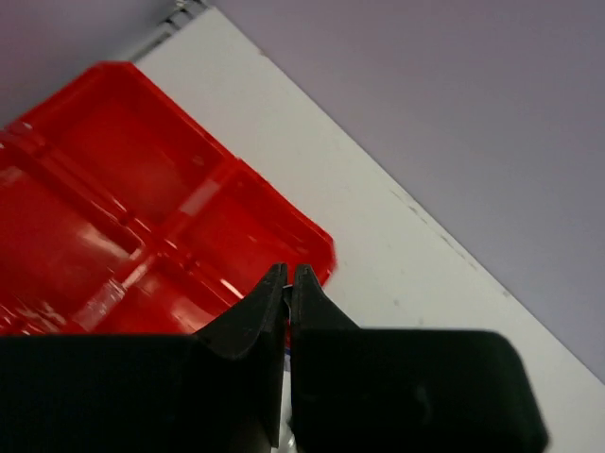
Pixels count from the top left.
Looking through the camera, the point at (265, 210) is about 43 cm away.
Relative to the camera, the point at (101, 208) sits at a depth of 32 cm.
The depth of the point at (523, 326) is 64 cm.
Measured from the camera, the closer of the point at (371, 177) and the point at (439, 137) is the point at (439, 137).
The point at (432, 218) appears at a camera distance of 60 cm.
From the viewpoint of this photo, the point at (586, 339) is 63 cm away.
